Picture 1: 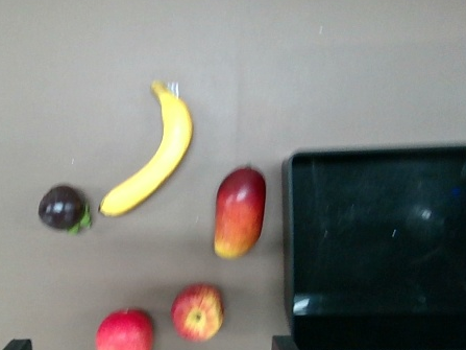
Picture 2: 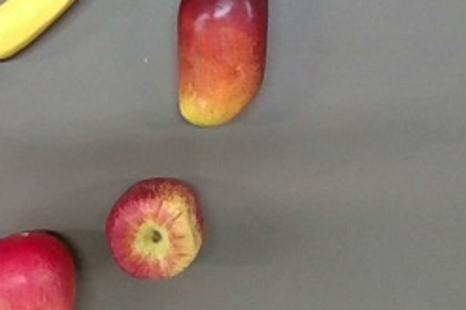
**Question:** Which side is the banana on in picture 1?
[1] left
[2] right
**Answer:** 1

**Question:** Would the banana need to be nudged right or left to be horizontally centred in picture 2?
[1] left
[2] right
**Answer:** 2

